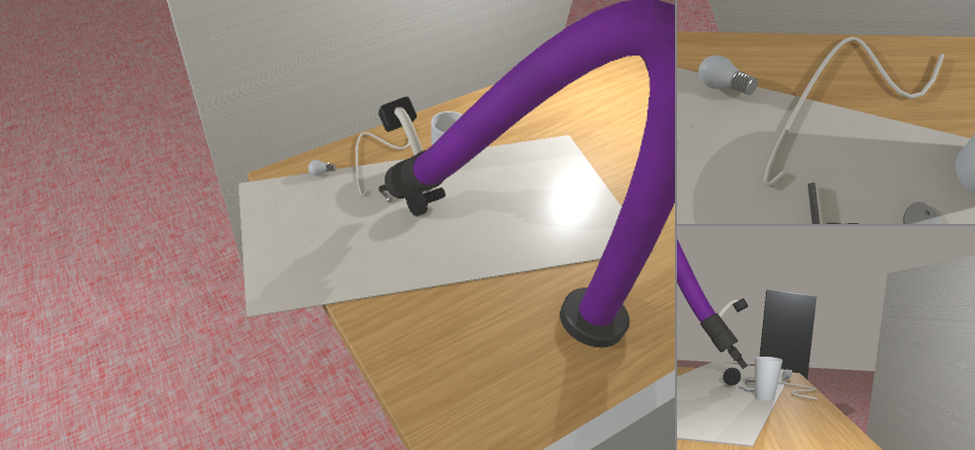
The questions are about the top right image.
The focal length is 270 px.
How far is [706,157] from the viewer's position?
0.215 meters

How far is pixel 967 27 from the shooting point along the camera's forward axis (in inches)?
28.93

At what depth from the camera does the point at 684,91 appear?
24.5 cm

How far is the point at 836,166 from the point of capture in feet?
0.723

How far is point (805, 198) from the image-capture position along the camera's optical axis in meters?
0.205

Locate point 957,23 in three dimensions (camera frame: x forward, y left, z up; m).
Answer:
(0.721, -0.365, 0.245)

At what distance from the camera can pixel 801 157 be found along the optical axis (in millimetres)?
222

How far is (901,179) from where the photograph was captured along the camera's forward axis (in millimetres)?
219

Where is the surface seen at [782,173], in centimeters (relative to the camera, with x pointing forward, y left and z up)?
(20.9, 3.3, -4.7)

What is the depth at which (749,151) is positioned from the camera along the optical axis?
221mm

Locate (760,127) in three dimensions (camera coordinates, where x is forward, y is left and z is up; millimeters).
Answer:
(233, 56, -13)

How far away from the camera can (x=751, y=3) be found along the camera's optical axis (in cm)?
62.3
